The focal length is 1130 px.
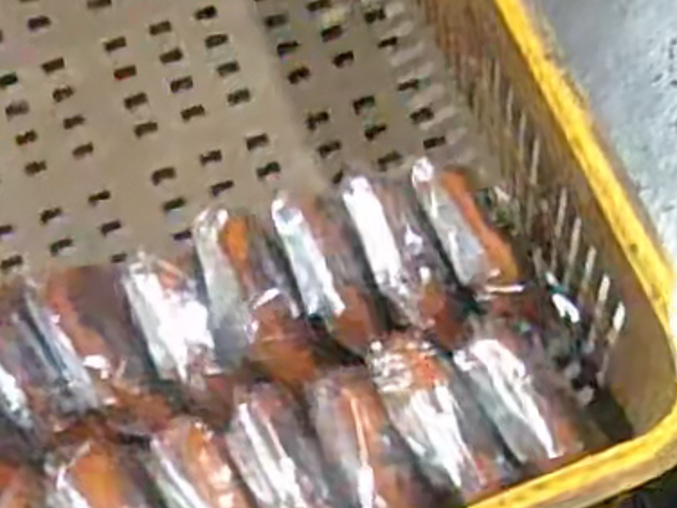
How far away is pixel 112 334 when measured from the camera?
21.05 inches

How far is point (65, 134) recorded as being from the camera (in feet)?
2.262

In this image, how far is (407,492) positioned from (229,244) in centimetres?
14.1

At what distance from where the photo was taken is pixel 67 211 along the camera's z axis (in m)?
0.670

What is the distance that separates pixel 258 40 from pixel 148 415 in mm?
268

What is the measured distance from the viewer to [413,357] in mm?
501

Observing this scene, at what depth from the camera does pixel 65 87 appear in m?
0.700

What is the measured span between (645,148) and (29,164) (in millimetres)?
352

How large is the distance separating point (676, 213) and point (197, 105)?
11.13 inches

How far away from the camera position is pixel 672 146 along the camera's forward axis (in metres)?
0.641

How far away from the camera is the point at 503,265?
0.513 metres

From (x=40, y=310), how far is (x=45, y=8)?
254 millimetres

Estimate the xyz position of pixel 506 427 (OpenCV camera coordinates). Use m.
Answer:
(0.073, 0.076, 0.485)

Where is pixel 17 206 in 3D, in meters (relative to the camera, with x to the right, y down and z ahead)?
(-0.178, -0.025, 0.673)

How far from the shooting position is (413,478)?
48.2cm

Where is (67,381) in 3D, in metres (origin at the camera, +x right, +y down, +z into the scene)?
(-0.122, 0.059, 0.532)

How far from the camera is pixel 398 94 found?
67.0 cm
